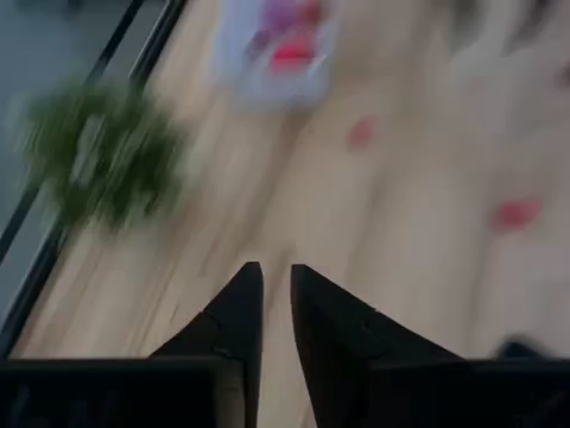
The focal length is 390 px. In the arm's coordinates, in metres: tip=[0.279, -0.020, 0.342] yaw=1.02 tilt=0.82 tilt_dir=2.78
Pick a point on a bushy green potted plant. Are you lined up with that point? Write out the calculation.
Bushy green potted plant: pixel (102, 140)
Spot straight below the gripper: (316, 372)
Gap right in the image ~ -0.176 m
Gap up in the image ~ 0.190 m
Image right, in the arm's axes = (cos(yaw), sin(yaw)) = (cos(1.02), sin(1.02)) = (0.523, 0.852)
Image up, in the arm's axes = (-sin(yaw), cos(yaw)) = (-0.852, 0.523)
Move = gap right * image right + gap up * image up = -0.176 * (0.523, 0.852) + 0.190 * (-0.852, 0.523) = (-0.254, -0.051) m
New position = tip + move = (0.279, -0.020) + (-0.254, -0.051) = (0.025, -0.071) m
Length of the move = sqrt((-0.254)**2 + (-0.051)**2) = 0.259 m
Lined up (within 0.02 m)? 0.259 >= 0.02, so no
